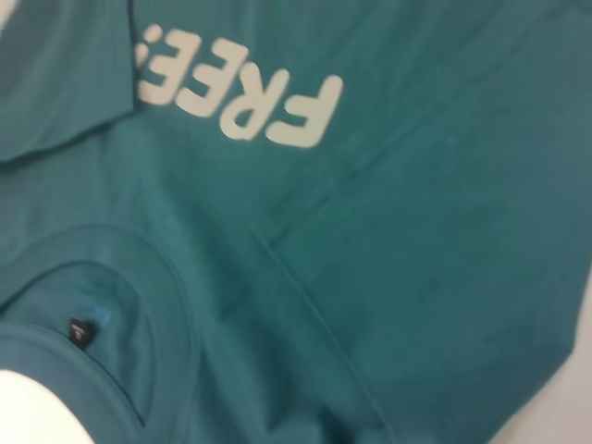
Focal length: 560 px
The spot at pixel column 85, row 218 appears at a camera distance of 37.8 centimeters.
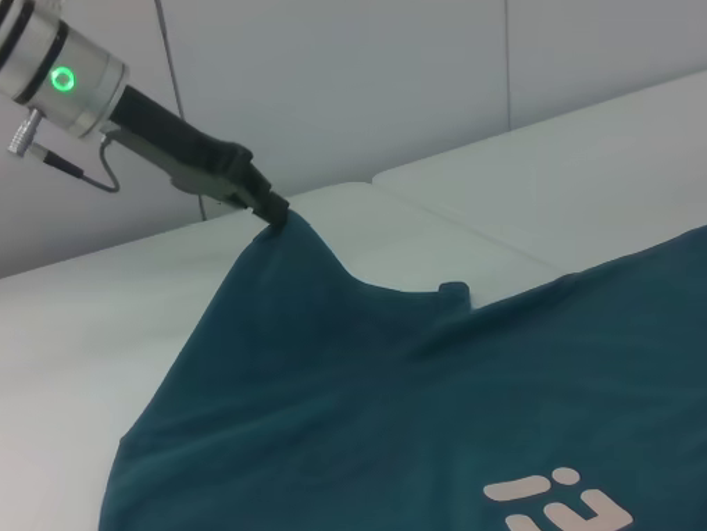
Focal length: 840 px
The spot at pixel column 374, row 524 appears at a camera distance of 41.8 centimeters.
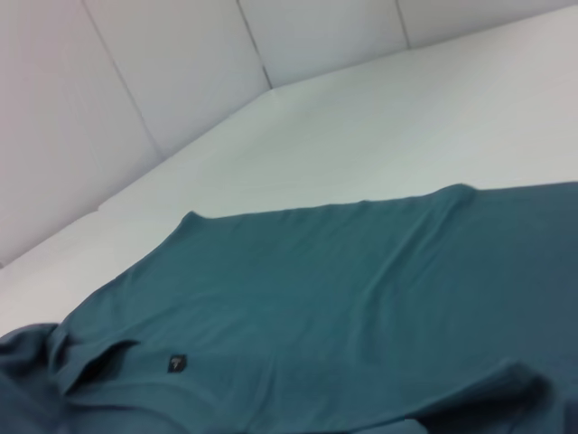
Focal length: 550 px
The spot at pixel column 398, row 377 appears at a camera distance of 32.6 centimeters.
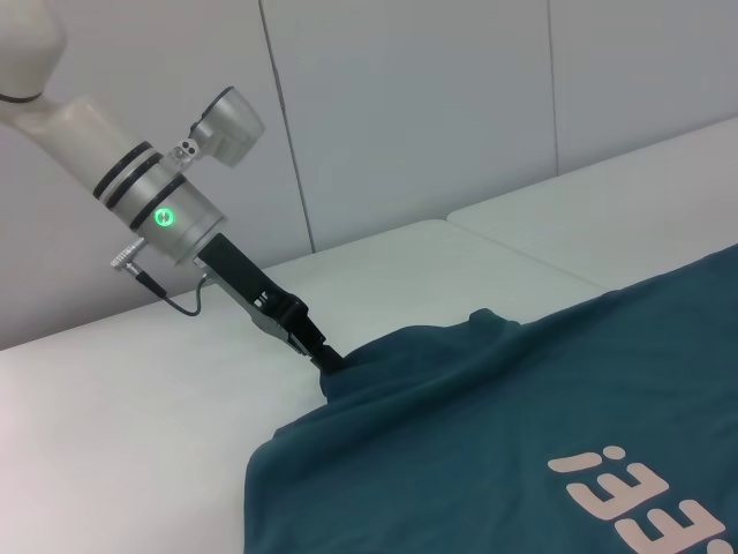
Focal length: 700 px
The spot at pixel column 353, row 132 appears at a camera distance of 87.3 centimeters.
